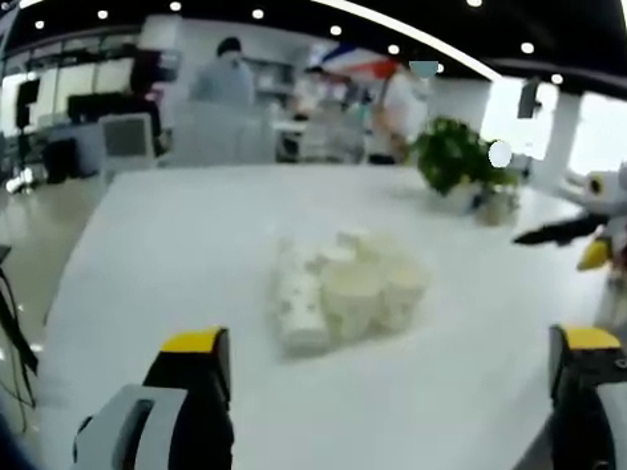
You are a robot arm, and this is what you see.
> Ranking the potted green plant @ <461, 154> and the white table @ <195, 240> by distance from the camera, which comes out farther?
potted green plant
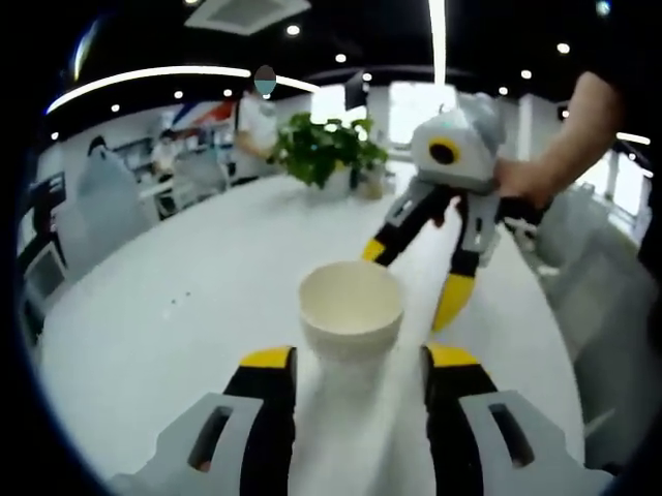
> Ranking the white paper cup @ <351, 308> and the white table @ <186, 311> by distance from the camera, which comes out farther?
white table
